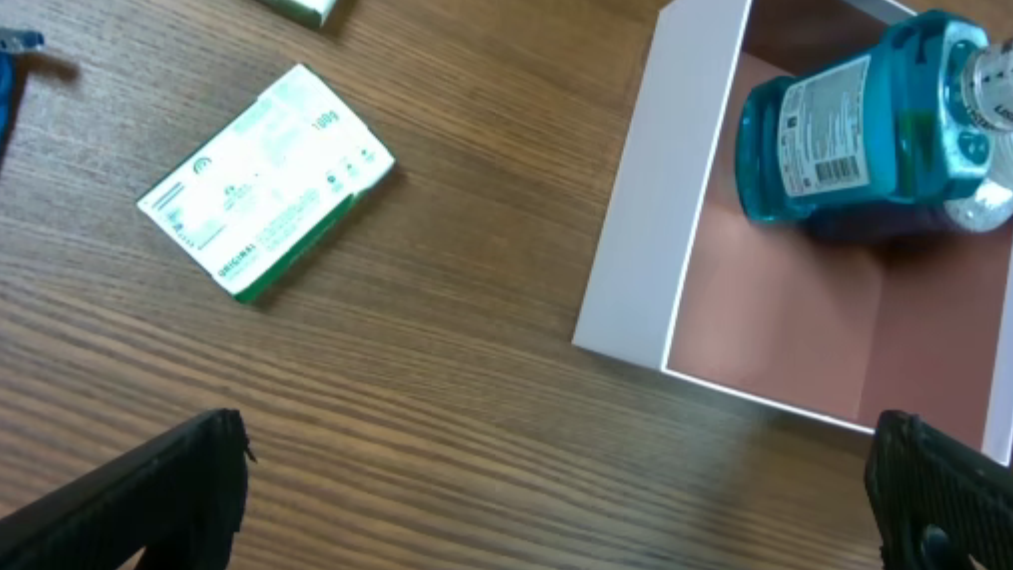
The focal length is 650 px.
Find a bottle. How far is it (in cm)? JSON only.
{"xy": [860, 133], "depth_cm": 27.5}
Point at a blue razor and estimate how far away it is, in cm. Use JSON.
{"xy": [2, 43], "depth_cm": 24.1}
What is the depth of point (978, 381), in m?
0.317
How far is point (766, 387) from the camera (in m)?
0.360
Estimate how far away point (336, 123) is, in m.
0.270
